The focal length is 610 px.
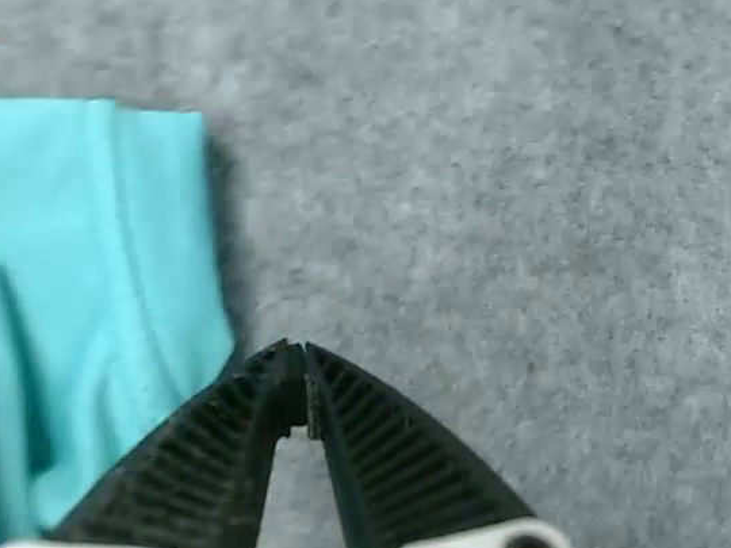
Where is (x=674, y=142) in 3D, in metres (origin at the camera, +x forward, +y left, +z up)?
(0.188, -0.093, 0.039)

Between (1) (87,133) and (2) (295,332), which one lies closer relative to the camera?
(1) (87,133)

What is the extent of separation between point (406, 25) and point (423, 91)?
0.019 m

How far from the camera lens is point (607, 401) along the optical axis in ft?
0.572

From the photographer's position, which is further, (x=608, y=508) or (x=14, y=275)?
(x=608, y=508)

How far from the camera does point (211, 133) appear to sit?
155mm

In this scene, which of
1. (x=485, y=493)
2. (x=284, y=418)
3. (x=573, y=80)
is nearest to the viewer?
(x=485, y=493)

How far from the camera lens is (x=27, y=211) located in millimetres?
138

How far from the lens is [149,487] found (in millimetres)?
88

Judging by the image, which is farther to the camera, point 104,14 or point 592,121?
point 592,121

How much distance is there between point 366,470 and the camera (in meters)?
0.096

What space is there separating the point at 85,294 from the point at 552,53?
0.469 ft

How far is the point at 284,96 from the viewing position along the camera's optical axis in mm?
159

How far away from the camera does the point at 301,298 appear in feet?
0.515

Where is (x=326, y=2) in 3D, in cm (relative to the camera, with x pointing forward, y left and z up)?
(16.4, 1.0, 7.2)

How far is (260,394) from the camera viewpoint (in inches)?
4.39

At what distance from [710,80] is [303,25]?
0.412ft

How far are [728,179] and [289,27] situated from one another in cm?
13.9

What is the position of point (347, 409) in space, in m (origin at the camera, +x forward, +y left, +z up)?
(0.110, 0.003, -0.024)

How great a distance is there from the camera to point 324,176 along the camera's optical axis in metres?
0.161

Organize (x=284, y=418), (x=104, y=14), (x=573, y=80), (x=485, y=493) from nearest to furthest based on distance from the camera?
(x=485, y=493) → (x=284, y=418) → (x=104, y=14) → (x=573, y=80)

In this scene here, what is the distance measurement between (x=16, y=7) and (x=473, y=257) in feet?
0.431
